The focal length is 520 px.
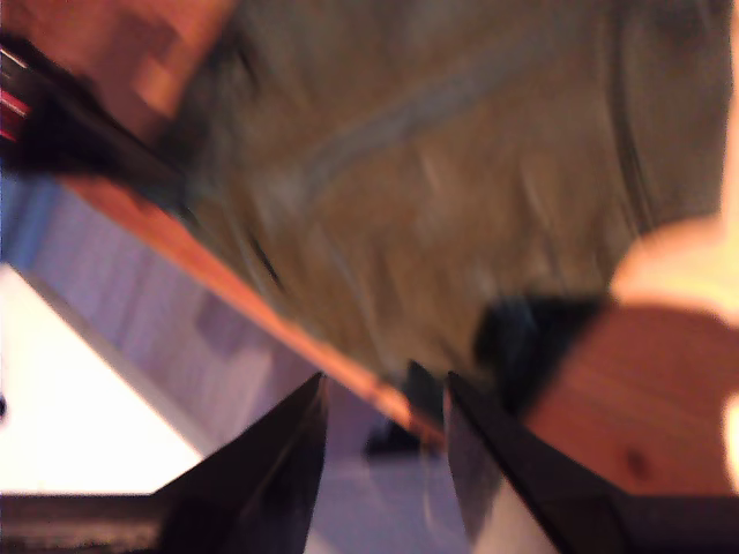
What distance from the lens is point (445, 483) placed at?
22.0 cm

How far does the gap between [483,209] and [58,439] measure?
0.330 m

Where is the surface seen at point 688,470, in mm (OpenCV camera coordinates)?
(102, 63, 173)

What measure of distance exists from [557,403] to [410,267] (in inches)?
3.36

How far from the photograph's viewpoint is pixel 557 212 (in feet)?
0.683

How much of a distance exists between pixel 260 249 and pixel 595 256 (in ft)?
0.588

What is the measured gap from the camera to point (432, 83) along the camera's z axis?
25.1 cm

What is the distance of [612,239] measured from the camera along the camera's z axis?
19.4 centimetres

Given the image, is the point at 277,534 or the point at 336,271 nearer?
the point at 277,534

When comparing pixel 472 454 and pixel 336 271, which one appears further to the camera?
pixel 336 271

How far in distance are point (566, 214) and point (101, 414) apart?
310mm

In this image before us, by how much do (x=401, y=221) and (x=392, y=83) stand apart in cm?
7.3

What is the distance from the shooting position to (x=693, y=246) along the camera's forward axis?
18.2cm

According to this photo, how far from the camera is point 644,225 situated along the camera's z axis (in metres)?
0.189

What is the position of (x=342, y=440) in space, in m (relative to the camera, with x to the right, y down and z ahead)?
(-0.016, 0.079, 0.255)

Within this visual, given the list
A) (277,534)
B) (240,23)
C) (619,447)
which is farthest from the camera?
(240,23)

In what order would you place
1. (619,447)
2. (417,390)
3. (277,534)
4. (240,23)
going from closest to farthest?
(277,534)
(619,447)
(417,390)
(240,23)

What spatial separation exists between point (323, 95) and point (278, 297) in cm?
11.5

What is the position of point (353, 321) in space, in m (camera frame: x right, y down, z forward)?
(-0.011, 0.021, 0.253)

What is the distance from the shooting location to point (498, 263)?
0.715 feet

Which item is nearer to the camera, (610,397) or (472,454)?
(472,454)

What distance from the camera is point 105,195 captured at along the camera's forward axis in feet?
1.335

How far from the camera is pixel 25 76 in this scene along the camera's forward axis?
25.8 centimetres
